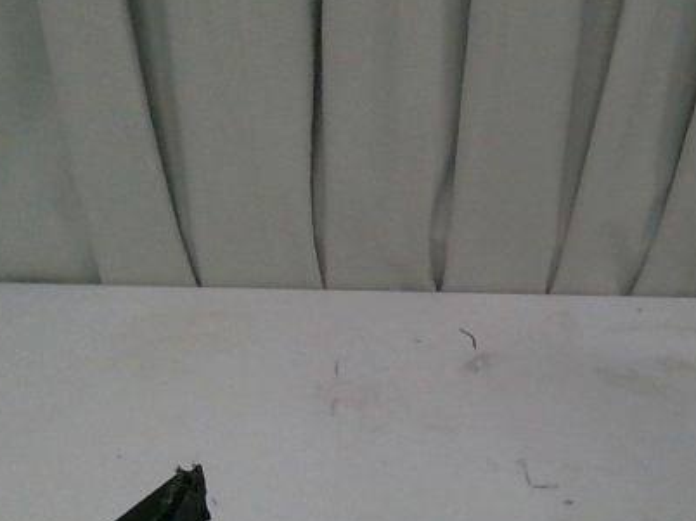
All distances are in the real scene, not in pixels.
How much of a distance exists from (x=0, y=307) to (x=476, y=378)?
45.5 cm

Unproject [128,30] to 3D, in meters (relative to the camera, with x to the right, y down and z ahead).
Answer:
(-0.166, -0.175, 0.568)

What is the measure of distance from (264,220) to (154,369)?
0.551 ft

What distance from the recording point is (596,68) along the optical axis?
56.3cm

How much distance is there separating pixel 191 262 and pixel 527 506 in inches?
16.16

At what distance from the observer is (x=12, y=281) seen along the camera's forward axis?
28.68 inches

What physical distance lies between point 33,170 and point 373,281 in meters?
0.324

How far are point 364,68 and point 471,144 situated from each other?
4.30 inches

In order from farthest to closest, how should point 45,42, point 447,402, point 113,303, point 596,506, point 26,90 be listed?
point 113,303 > point 26,90 > point 45,42 > point 447,402 > point 596,506

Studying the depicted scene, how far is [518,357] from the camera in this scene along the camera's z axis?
0.586m

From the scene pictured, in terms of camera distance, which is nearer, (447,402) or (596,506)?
(596,506)

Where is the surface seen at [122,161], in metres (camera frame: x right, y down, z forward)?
(-0.193, -0.083, 0.629)

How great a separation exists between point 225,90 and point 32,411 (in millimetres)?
295

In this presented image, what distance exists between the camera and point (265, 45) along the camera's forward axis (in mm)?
574

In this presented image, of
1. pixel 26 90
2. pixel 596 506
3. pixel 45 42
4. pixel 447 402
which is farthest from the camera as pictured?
pixel 26 90

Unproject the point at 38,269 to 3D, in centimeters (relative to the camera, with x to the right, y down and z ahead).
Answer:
(-30.5, 1.1, 72.0)

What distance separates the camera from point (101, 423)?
526 millimetres

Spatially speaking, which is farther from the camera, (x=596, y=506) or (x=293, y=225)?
(x=293, y=225)

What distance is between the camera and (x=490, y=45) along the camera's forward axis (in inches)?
21.66

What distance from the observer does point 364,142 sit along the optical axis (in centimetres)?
60.9

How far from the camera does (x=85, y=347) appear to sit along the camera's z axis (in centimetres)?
61.8

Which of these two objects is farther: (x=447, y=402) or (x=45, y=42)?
(x=45, y=42)

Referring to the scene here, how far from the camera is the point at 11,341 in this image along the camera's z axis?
2.065ft
